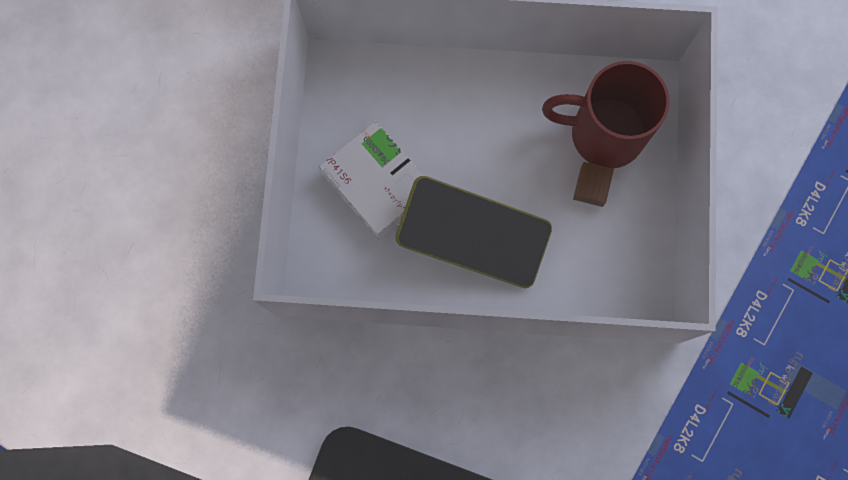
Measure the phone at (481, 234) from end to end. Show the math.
Physical size ≈ 14.7 cm
Edges: (404, 208), (542, 255)
Size in pixels = √((542 − 404)² + (255 − 208)²) = 146 px
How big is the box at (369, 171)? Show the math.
Physical size ≈ 8.8 cm
Edges: (346, 144), (403, 210)
Size in pixels = √((403 − 346)² + (210 − 144)²) = 87 px
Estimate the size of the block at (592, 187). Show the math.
Physical size ≈ 4.0 cm
Edges: (588, 203), (598, 165)
Size in pixels = √((598 − 588)² + (203 − 165)²) = 39 px
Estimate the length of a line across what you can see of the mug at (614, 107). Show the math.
Physical size ≈ 11.1 cm
Edges: (574, 144), (654, 71)
Size in pixels = √((654 − 574)² + (144 − 71)²) = 108 px
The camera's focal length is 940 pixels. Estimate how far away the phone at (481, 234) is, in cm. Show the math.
Distance = focal length × physical size ÷ size in pixels = 940 × 14.7 ÷ 146 = 94.6 cm
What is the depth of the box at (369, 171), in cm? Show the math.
Distance = focal length × physical size ÷ size in pixels = 940 × 8.8 ÷ 87 = 95.1 cm
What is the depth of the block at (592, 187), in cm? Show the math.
Distance = focal length × physical size ÷ size in pixels = 940 × 4.0 ÷ 39 = 96.4 cm
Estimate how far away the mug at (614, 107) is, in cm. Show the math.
Distance = focal length × physical size ÷ size in pixels = 940 × 11.1 ÷ 108 = 96.6 cm
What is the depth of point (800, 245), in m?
1.731
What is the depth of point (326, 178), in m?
0.948
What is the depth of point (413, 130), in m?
0.965
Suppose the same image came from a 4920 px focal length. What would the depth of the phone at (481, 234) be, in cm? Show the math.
Distance = focal length × physical size ÷ size in pixels = 4920 × 14.7 ÷ 146 = 495.4 cm
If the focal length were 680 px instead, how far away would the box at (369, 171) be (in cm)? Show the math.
Distance = focal length × physical size ÷ size in pixels = 680 × 8.8 ÷ 87 = 68.8 cm
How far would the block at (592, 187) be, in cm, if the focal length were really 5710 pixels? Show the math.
Distance = focal length × physical size ÷ size in pixels = 5710 × 4.0 ÷ 39 = 585.6 cm
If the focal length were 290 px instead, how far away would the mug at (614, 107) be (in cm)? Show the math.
Distance = focal length × physical size ÷ size in pixels = 290 × 11.1 ÷ 108 = 29.8 cm
